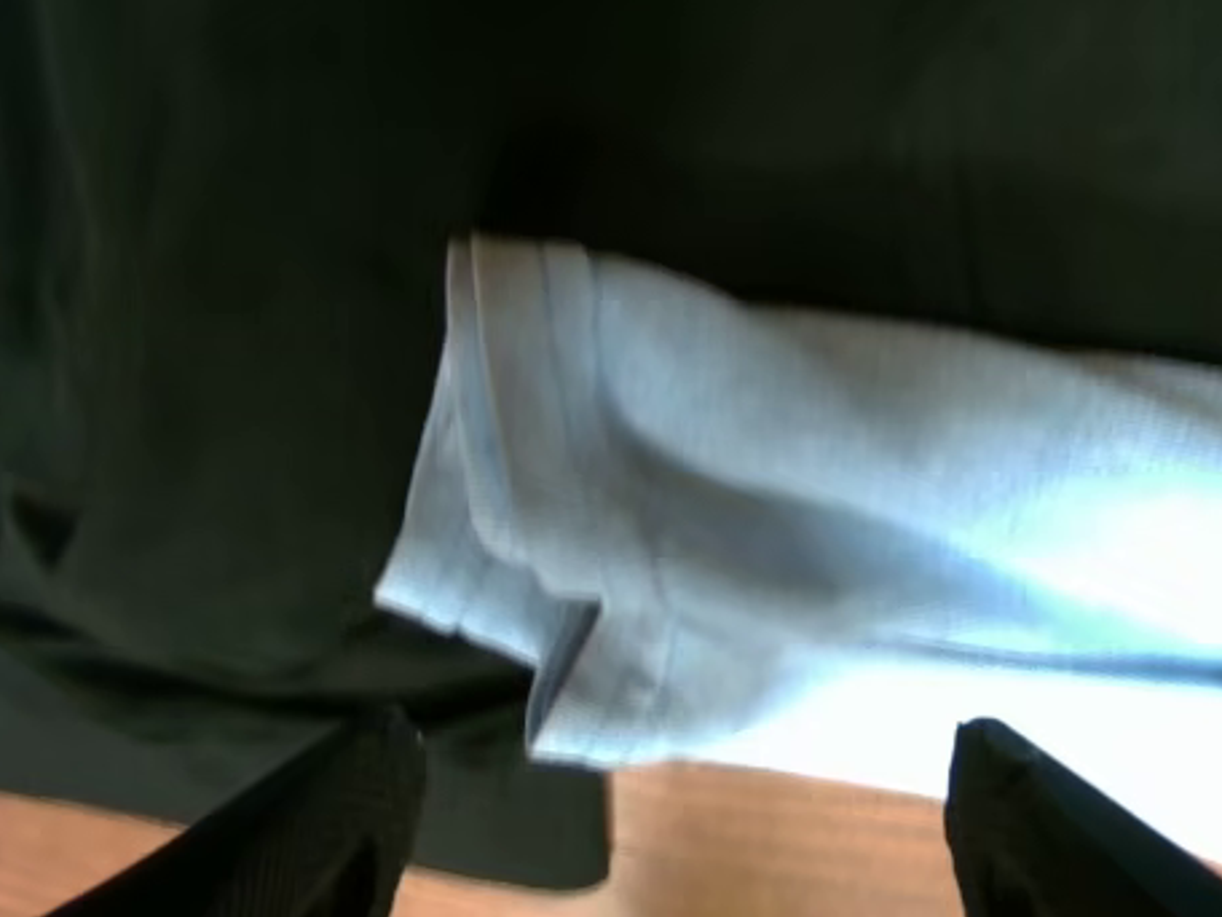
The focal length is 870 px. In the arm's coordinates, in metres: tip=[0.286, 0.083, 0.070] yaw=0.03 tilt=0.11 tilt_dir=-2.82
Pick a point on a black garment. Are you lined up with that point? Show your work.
Black garment: at (1180, 156)
Going straight down, the gripper lands at: (720, 472)
Offset right in the picture ≈ 0.066 m
Offset up in the picture ≈ 0.053 m
Picture right, in the arm's axes = (cos(yaw), sin(yaw)) = (cos(0.03), sin(0.03)) = (1.000, 0.030)
Picture up, in the arm's axes = (-sin(yaw), cos(yaw)) = (-0.030, 1.000)
Move = offset right × picture right + offset up × picture up = 0.066 × (1.000, 0.030) + 0.053 × (-0.030, 1.000) = (0.064, 0.055) m
Goal = tip + move = (0.286, 0.083) + (0.064, 0.055) = (0.350, 0.138) m
Length of the move = √(0.064² + 0.055²) = 0.084 m
Lined up (within 0.02 m)? 0.084 ≥ 0.02, so no
